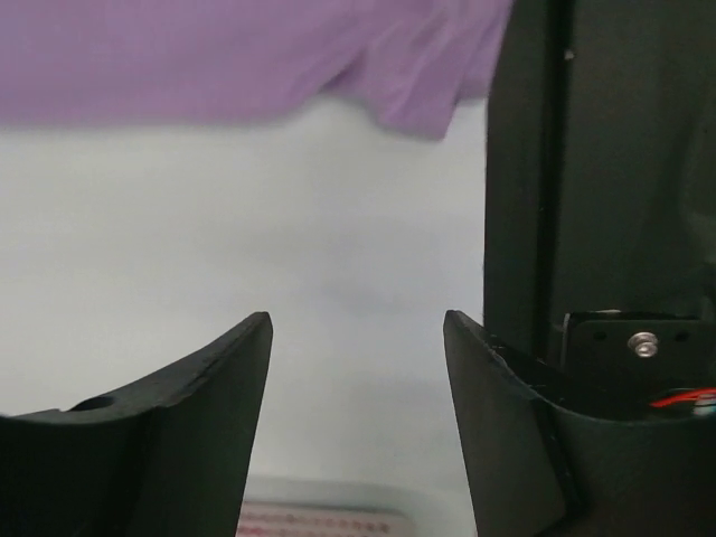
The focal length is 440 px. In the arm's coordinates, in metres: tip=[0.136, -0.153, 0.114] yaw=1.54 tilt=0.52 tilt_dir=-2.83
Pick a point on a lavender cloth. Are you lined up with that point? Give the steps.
Lavender cloth: at (83, 62)
Going straight down, the gripper lands at: (395, 229)
Error right in the picture ≈ -0.171 m
Error up in the picture ≈ 0.088 m
Picture right, in the arm's axes = (cos(yaw), sin(yaw)) = (cos(1.54), sin(1.54)) = (0.031, 1.000)
Picture up, in the arm's axes = (-sin(yaw), cos(yaw)) = (-1.000, 0.031)
Move = error right · picture right + error up · picture up = -0.171 · (0.031, 1.000) + 0.088 · (-1.000, 0.031) = (-0.093, -0.168) m
Target = tip + move = (0.136, -0.153) + (-0.093, -0.168) = (0.043, -0.321) m
Length of the move = √((-0.093)² + (-0.168)²) = 0.192 m
Lined up (within 0.02 m)? 0.192 ≥ 0.02, so no
